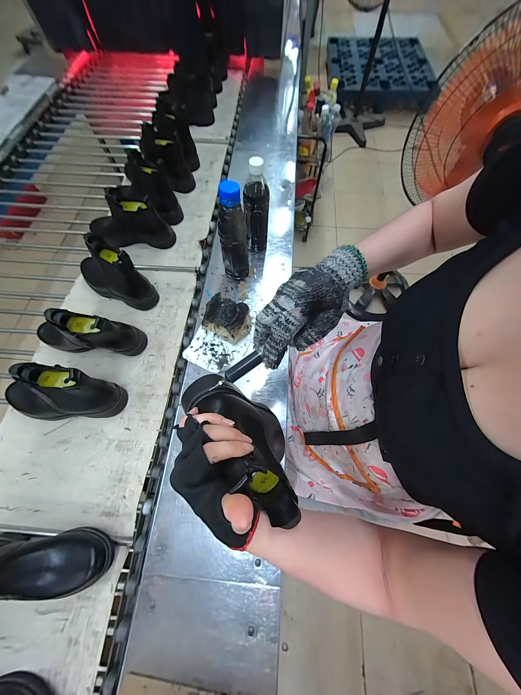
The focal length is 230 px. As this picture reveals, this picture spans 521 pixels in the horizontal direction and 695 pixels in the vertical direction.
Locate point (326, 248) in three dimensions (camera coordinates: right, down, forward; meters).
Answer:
(0.511, -0.766, 1.763)

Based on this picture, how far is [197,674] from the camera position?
0.336m

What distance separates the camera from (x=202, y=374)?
0.512 metres

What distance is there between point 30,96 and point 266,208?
1363 millimetres

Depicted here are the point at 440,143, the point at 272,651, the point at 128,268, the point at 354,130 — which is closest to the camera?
the point at 272,651

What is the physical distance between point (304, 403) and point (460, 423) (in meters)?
0.279

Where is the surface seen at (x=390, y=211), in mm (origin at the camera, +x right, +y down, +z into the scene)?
(957, -1002, 1679)

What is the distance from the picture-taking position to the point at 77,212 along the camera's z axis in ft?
2.489

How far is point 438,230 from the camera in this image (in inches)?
13.16

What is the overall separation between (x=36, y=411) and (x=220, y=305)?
43.2 centimetres

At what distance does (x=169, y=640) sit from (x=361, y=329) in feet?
1.934

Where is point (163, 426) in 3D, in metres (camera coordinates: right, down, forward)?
(-0.211, 0.173, 0.499)

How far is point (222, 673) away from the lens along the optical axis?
33.7 cm

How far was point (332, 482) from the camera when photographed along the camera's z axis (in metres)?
0.411

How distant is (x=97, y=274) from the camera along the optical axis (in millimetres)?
568

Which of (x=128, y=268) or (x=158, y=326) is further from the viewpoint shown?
(x=158, y=326)

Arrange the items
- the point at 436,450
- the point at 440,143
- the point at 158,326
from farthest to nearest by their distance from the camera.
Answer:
1. the point at 440,143
2. the point at 158,326
3. the point at 436,450

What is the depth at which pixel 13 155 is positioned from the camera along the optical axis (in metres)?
0.849

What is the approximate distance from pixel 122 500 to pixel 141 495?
3.4 centimetres

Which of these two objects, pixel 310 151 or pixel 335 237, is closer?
pixel 310 151

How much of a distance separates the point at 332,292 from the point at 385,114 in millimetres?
2733

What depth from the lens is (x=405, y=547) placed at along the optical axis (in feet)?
0.792

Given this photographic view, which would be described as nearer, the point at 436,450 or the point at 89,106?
the point at 436,450
